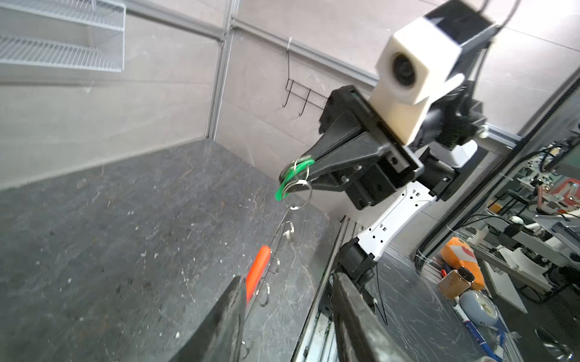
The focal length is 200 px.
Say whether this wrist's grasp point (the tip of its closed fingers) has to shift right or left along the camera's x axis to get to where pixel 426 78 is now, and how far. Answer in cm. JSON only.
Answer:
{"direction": "right", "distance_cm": 7.4}

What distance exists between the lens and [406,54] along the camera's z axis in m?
0.112

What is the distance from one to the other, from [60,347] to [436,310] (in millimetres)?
858

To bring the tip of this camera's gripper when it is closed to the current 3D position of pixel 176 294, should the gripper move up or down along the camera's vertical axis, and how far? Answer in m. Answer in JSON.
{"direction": "down", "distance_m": 0.184}

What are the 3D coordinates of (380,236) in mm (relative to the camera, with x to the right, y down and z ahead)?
(211, 142, 470)

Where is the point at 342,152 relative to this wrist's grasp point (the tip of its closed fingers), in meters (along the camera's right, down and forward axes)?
(0.042, -0.065, 0.065)

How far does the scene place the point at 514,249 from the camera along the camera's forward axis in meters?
1.016

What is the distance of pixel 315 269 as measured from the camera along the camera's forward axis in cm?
57.9

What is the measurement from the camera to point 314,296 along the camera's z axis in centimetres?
51.7

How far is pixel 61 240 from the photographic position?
1.364 feet

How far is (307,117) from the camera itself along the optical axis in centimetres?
79.4

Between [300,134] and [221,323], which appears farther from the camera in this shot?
[300,134]

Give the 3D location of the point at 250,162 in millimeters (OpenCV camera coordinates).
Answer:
(-186, -42, 974)

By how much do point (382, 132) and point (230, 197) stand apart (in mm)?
603

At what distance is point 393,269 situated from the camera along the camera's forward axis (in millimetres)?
686

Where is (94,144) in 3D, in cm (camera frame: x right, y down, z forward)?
(-57.4, -7.3, 59.4)

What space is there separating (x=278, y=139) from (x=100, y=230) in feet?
2.038

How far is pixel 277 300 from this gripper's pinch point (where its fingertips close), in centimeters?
44.4

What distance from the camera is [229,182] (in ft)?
2.470

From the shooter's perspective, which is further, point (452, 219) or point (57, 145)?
point (452, 219)

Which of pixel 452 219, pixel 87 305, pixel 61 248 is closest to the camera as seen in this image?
pixel 87 305

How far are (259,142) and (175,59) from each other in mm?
414

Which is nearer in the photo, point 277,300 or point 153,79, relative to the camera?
point 277,300

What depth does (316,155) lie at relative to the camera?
0.524ft

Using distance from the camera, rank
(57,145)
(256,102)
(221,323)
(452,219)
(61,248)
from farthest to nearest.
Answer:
(256,102), (452,219), (57,145), (61,248), (221,323)

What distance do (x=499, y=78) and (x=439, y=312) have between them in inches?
25.21

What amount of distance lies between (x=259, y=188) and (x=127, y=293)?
1.562 feet
